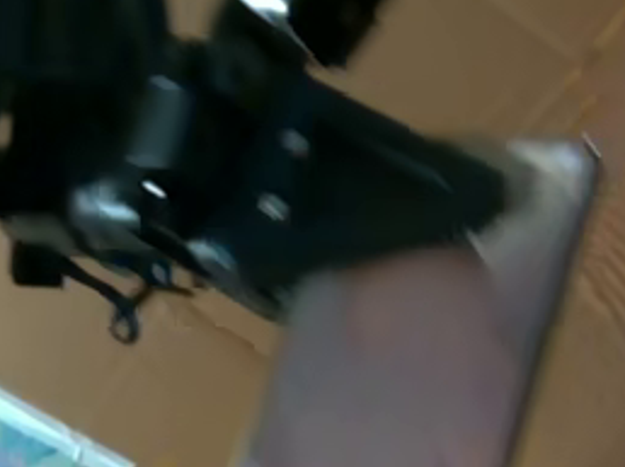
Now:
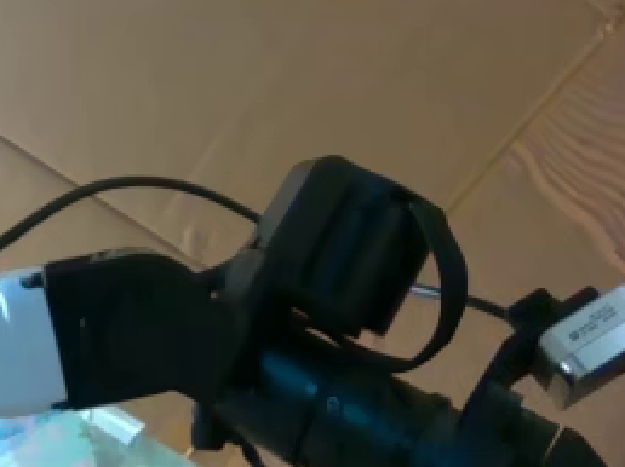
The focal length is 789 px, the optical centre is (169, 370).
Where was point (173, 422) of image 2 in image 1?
[159, 462]
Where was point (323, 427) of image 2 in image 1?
moved
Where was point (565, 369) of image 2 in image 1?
moved
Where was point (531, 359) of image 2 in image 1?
moved
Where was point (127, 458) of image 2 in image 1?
out of view
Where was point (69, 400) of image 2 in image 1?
moved
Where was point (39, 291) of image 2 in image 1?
moved
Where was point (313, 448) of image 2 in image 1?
moved
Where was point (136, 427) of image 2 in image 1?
out of view
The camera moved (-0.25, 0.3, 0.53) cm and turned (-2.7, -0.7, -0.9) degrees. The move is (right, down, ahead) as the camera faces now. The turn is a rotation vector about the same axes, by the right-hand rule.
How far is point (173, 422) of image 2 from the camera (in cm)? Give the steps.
Same point in image 1: (159, 462)
Lens distortion: small
Without the rotation = (159, 462) rotated by (2.7, 0.7, 0.9) degrees = (168, 424)
Shift in x = 168 - 173 = -5 px, too small to triangulate
Depth by eye ≈ 90.4 cm
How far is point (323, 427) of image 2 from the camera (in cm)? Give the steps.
Same point in image 1: it moved, so can't triangulate
Depth by eye ≈ 31.1 cm
